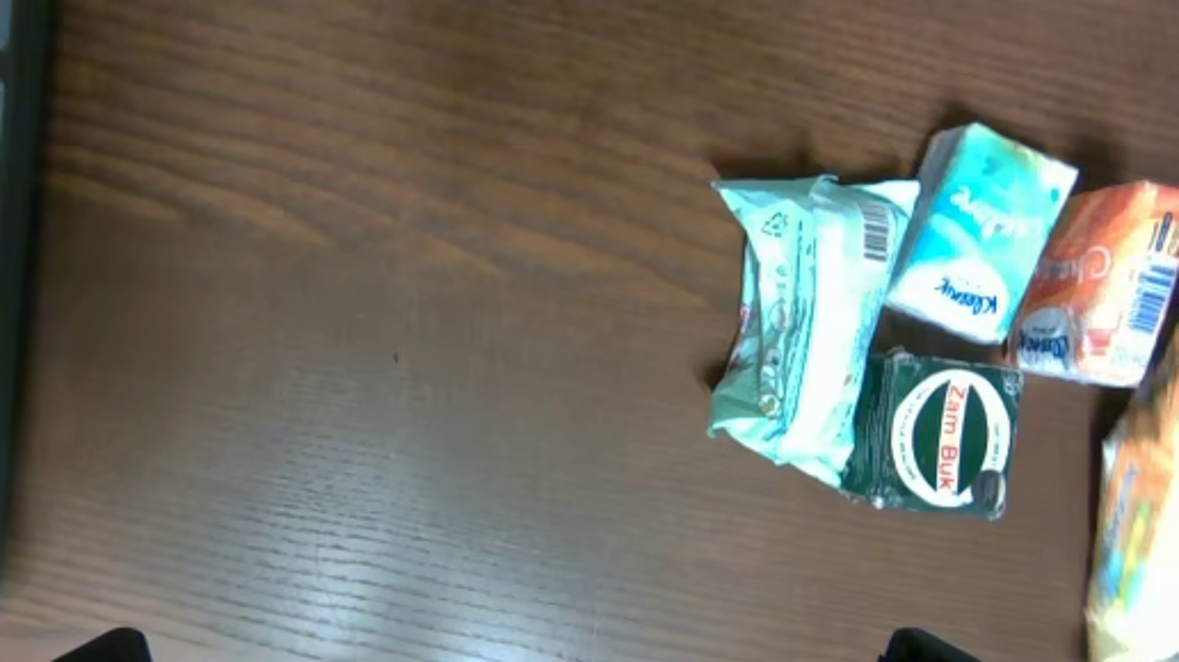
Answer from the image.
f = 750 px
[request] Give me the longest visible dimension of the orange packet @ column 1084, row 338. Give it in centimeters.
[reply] close to 7 cm
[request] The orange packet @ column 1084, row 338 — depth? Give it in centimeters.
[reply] The orange packet @ column 1084, row 338 sits about 28 cm away.
